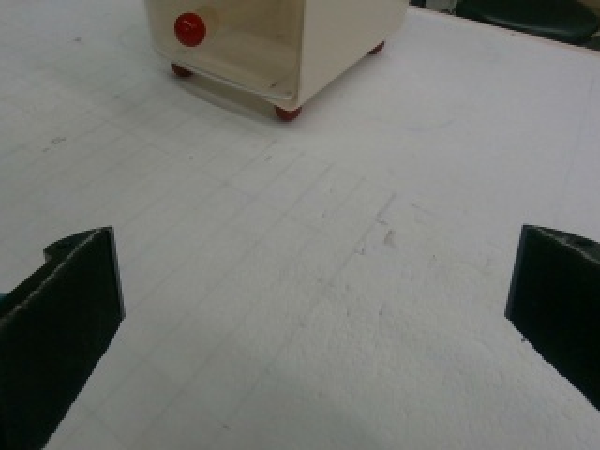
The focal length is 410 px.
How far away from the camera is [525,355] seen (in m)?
0.163

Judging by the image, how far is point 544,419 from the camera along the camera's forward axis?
14.7 centimetres

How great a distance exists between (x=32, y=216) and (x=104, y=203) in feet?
0.111

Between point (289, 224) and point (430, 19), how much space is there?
11.83 inches

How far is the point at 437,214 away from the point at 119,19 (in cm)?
33.0

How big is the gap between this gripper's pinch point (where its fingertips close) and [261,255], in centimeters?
7.5

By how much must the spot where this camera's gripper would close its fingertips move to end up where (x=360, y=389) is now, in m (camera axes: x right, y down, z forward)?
(0.021, 0.052, 0.035)

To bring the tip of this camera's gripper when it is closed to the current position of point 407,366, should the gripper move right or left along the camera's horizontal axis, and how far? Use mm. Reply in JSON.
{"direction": "right", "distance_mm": 40}

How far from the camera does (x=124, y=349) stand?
0.149 metres

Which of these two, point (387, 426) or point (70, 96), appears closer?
point (387, 426)

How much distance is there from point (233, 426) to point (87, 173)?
156 millimetres

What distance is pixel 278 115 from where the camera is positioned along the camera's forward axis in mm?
259

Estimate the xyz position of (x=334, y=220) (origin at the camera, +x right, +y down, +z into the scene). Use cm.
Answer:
(1.7, -0.2, 20.4)

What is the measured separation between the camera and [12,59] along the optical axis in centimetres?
29.7

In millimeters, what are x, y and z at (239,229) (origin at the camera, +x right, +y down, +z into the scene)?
(-30, 2, 195)

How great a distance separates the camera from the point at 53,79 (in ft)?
0.918

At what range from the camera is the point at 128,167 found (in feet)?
0.720

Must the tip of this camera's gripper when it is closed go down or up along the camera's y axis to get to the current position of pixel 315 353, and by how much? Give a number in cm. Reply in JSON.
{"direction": "down", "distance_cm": 4.2}

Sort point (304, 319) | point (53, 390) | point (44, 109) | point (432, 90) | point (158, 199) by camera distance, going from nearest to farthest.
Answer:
point (53, 390) → point (304, 319) → point (158, 199) → point (44, 109) → point (432, 90)

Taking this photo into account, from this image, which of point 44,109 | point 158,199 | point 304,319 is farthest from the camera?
point 44,109

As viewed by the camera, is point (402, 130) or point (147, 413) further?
point (402, 130)

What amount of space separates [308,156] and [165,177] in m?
0.081

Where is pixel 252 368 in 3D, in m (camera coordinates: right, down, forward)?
(-0.018, 0.053, 0.149)

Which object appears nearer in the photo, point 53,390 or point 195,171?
point 53,390

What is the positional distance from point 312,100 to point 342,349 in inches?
7.14

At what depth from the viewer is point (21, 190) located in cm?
20.2

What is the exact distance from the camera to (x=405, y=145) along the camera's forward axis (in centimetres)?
25.1
